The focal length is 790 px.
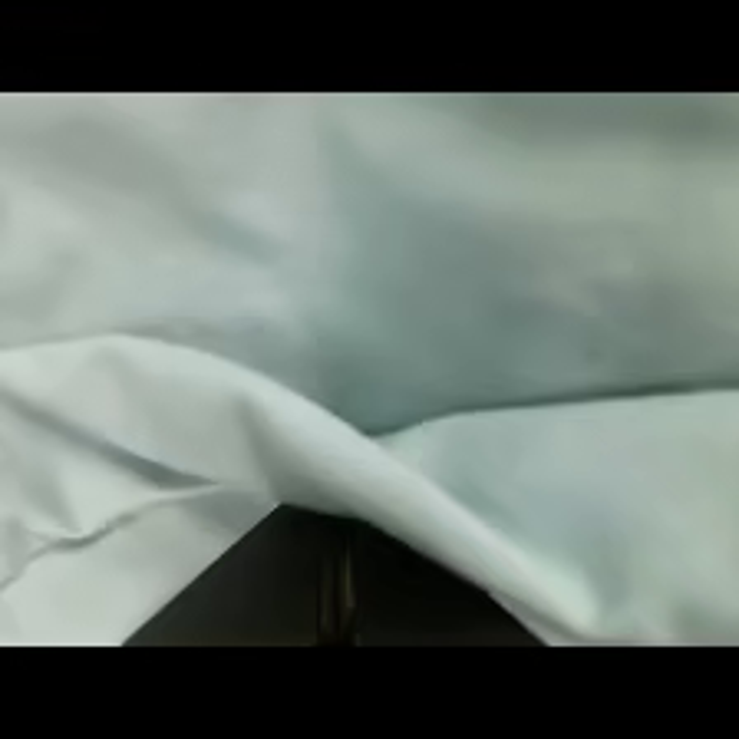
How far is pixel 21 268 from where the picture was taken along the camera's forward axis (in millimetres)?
157
